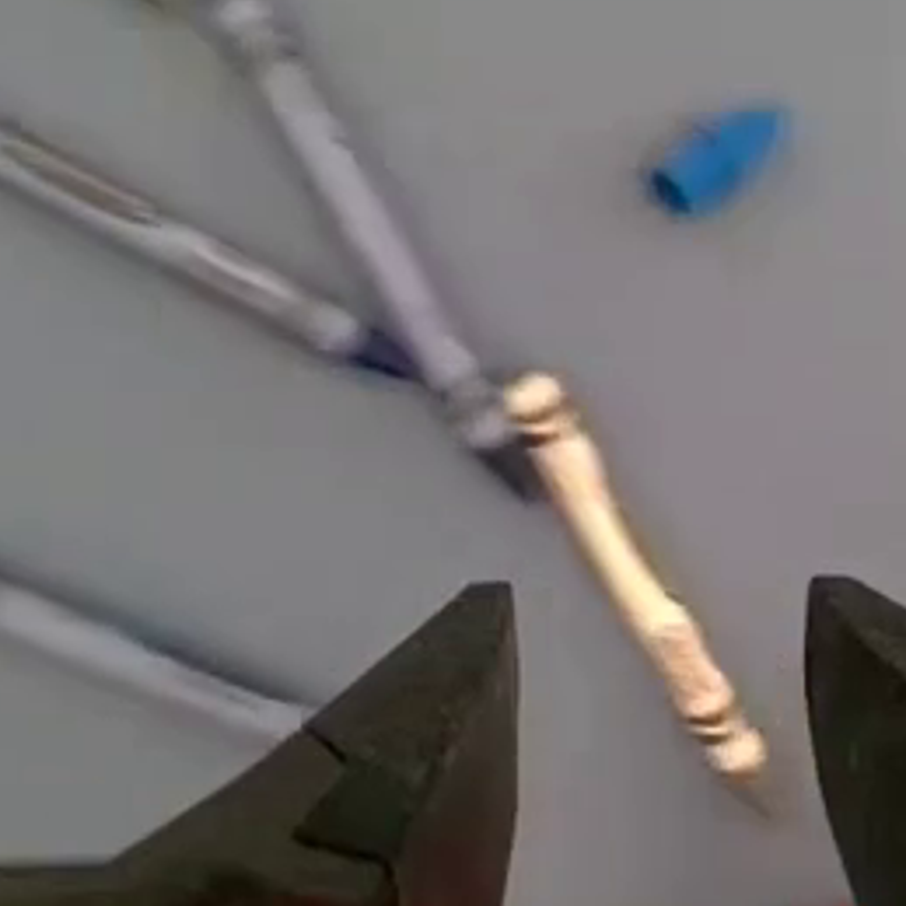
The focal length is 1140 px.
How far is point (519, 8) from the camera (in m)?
0.18
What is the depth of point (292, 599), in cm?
18.5
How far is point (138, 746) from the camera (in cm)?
18.2
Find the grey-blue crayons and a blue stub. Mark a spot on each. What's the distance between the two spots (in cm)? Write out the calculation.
Grey-blue crayons: at (99, 183), depth: about 16.7 cm
Blue stub: at (718, 162), depth: about 18.1 cm
Offset across the image: about 9.3 cm
Depth offset = 18.1 - 16.7 = 1.4 cm
Straight-line distance = sqrt(offset across the image^2 + depth offset^2) = sqrt(9.3^2 + 1.4^2) = 9.4 cm
